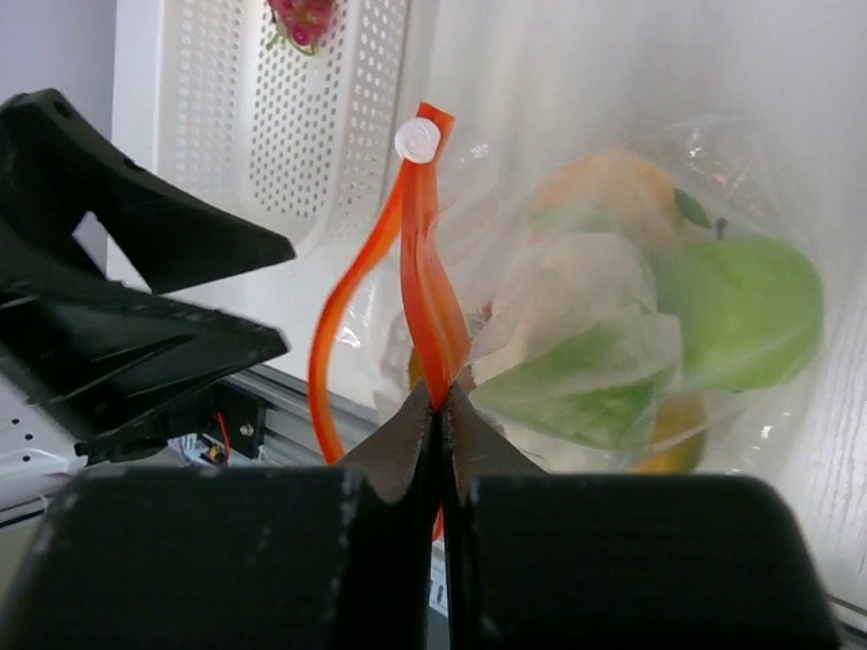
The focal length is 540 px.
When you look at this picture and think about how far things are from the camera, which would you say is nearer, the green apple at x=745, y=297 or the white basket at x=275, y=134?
The green apple is the nearer one.
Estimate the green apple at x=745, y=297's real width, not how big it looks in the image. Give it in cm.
I'd say 8.3 cm.
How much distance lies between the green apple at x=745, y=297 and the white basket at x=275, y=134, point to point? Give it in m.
Just about 0.449 m.
